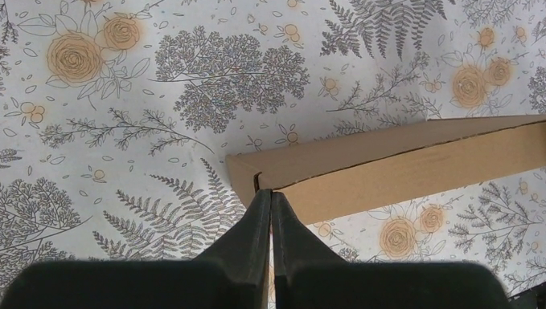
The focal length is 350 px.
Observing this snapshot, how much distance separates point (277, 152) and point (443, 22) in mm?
222

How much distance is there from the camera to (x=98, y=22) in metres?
0.274

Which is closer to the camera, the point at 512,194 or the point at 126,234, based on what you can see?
the point at 126,234

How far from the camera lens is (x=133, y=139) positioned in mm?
282

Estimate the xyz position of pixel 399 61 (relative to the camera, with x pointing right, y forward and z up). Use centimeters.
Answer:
(12.3, 33.3, 9.1)

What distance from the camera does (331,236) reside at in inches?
12.72

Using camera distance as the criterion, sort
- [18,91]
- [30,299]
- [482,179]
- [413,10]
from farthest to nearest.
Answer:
[413,10] → [18,91] → [482,179] → [30,299]

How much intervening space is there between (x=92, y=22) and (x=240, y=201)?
185mm

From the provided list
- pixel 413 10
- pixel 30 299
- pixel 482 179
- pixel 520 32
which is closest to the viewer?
pixel 30 299

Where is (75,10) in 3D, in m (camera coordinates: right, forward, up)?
(-0.154, 0.270, 0.112)

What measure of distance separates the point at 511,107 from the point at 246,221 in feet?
1.234

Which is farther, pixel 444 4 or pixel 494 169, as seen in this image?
pixel 444 4

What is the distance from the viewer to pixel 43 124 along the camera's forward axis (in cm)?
26.8

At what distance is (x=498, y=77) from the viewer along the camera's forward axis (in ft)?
1.179

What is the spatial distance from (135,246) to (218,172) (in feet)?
0.299

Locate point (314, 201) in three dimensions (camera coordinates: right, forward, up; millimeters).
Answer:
(21, 175, -24)

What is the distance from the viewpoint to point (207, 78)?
294 mm

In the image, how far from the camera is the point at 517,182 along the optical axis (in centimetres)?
36.9

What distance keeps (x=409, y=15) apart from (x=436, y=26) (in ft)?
0.103

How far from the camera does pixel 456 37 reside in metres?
0.347

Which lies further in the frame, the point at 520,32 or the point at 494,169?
the point at 520,32

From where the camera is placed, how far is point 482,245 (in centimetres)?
36.1

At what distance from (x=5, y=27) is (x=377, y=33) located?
1.013ft
